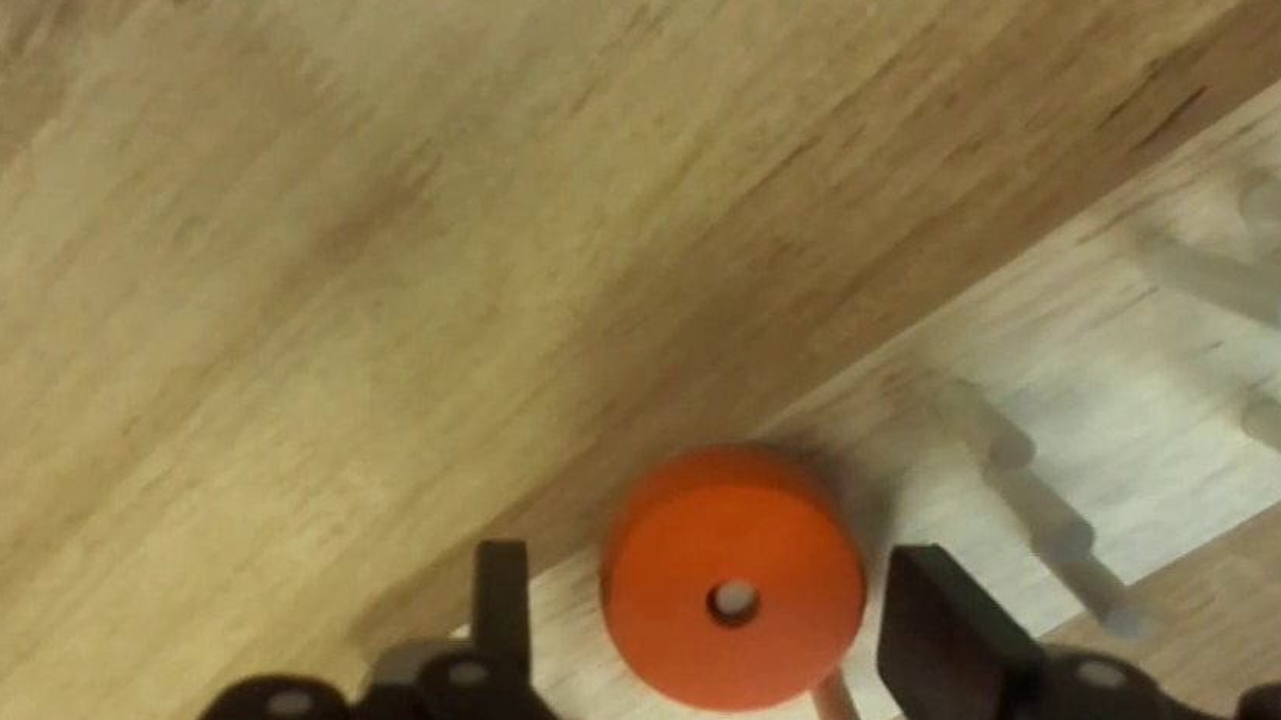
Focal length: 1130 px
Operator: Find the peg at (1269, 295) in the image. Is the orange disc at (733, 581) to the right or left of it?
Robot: left
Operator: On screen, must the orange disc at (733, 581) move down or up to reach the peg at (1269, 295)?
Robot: up
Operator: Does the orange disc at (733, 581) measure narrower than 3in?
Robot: Yes.
